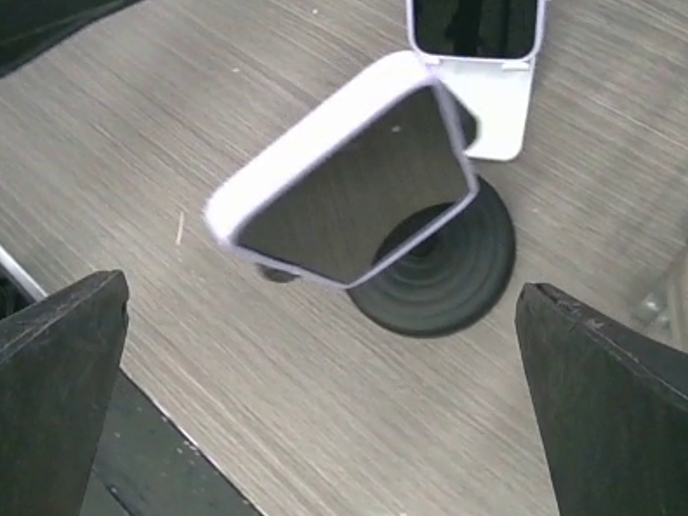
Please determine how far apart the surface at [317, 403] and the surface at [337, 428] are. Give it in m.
Roughly 0.020 m.
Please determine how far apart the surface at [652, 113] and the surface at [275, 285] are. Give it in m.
Roughly 0.261 m.
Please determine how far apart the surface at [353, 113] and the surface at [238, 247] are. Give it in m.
Roughly 0.050 m.
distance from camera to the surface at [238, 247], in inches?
Roughly 7.4 in.
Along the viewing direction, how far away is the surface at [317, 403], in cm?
Roughly 43.2 cm.
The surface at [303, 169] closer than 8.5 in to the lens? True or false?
True.
